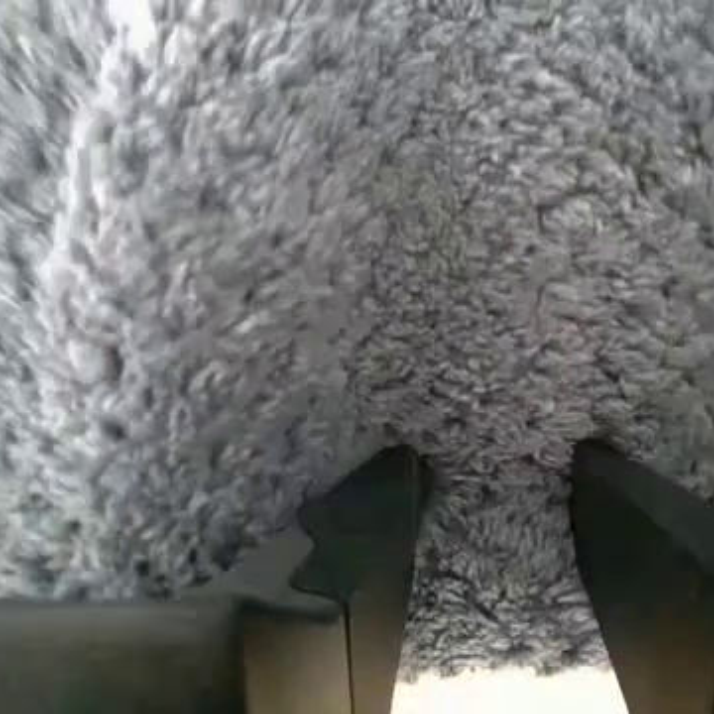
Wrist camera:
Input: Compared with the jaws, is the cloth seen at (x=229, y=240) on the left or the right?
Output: Left.
